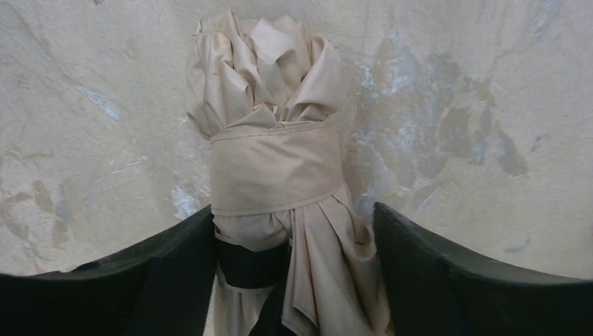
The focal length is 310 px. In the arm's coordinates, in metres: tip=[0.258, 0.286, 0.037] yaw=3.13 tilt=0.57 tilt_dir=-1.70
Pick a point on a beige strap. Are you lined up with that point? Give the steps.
Beige strap: pixel (275, 166)
Spot straight below the gripper: (298, 226)
Offset right in the image ~ -0.011 m
Offset up in the image ~ 0.038 m
Image right, in the arm's axes = (cos(yaw), sin(yaw)) = (cos(3.13), sin(3.13)) = (-1.000, 0.012)
Image up, in the arm's axes = (-sin(yaw), cos(yaw)) = (-0.012, -1.000)
Move = offset right * image right + offset up * image up = -0.011 * (-1.000, 0.012) + 0.038 * (-0.012, -1.000) = (0.011, -0.038) m
Target = tip + move = (0.258, 0.286) + (0.011, -0.038) = (0.269, 0.248) m
Length of the move = sqrt(0.011**2 + (-0.038)**2) = 0.040 m
Lined up (within 0.02 m)? 0.040 >= 0.02, so no
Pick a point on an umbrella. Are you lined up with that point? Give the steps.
Umbrella: pixel (264, 94)
Spot straight below the gripper: (298, 226)
Offset right in the image ~ -0.014 m
Offset up in the image ~ 0.062 m
Image right, in the arm's axes = (cos(yaw), sin(yaw)) = (cos(3.13), sin(3.13)) = (-1.000, 0.012)
Image up, in the arm's axes = (-sin(yaw), cos(yaw)) = (-0.012, -1.000)
Move = offset right * image right + offset up * image up = -0.014 * (-1.000, 0.012) + 0.062 * (-0.012, -1.000) = (0.013, -0.062) m
Target = tip + move = (0.258, 0.286) + (0.013, -0.062) = (0.271, 0.224) m
Length of the move = sqrt(0.013**2 + (-0.062)**2) = 0.063 m
Lined up (within 0.02 m)? 0.063 >= 0.02, so no
